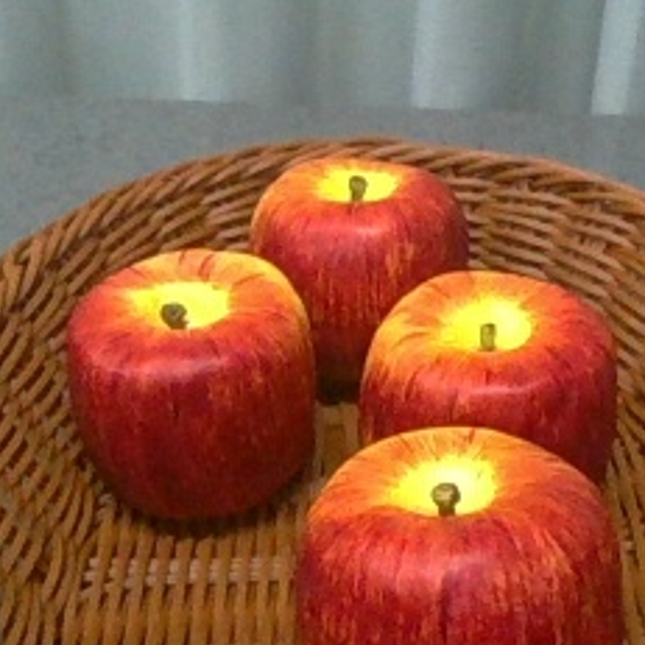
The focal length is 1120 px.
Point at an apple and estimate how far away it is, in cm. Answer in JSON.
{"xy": [188, 344], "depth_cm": 28.0}
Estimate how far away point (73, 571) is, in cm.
29.5
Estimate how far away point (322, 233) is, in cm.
33.0
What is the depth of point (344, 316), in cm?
33.0
